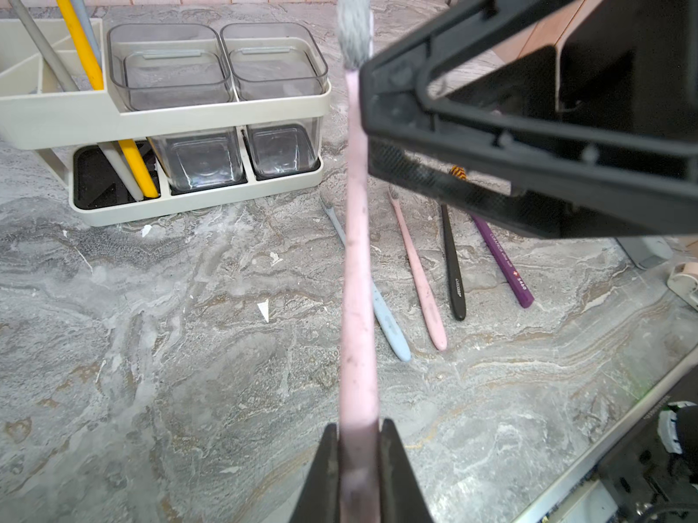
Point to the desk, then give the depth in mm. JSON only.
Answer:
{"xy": [129, 339], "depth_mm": 233}

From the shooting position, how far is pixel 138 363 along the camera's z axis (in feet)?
0.742

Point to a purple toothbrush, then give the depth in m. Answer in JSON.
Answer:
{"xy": [501, 258], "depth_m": 0.318}

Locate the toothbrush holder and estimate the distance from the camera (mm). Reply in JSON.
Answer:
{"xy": [39, 122], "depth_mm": 192}

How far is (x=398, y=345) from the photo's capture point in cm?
25.4

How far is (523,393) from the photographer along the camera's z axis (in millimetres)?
260

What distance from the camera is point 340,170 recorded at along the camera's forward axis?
35.1 cm

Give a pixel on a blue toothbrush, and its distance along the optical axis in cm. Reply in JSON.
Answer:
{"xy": [384, 321], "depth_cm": 26.3}

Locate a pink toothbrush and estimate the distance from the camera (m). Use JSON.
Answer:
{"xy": [419, 280], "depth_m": 0.288}

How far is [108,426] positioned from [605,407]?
0.414m

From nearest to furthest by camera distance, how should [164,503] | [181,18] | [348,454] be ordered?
1. [348,454]
2. [164,503]
3. [181,18]

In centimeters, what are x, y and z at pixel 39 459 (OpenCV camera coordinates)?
(-20.0, 12.0, 19.3)

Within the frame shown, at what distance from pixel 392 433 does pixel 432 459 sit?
0.585 feet

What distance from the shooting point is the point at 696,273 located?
1.078 feet

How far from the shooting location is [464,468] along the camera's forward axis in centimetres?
22.5

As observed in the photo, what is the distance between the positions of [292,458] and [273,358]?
0.228 feet

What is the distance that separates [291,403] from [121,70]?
256 millimetres

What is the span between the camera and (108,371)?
0.725 ft

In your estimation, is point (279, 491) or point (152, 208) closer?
point (279, 491)

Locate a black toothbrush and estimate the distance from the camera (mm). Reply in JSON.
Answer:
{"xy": [454, 263], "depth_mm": 307}

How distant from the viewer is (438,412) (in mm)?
241

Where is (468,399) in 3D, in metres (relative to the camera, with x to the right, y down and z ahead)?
(0.104, 0.113, 0.250)

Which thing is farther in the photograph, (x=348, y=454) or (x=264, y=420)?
(x=264, y=420)
